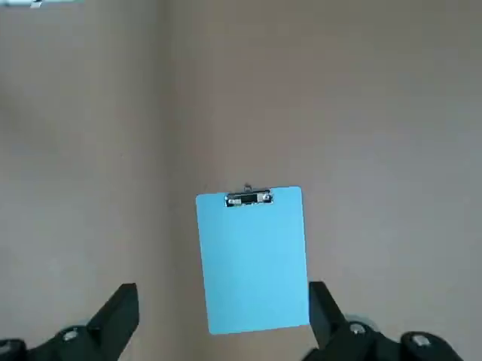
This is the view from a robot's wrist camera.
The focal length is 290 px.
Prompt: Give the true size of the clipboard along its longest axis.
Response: 31.8 centimetres.

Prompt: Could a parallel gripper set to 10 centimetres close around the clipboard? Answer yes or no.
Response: No.

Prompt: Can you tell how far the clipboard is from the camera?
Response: 61.8 centimetres.

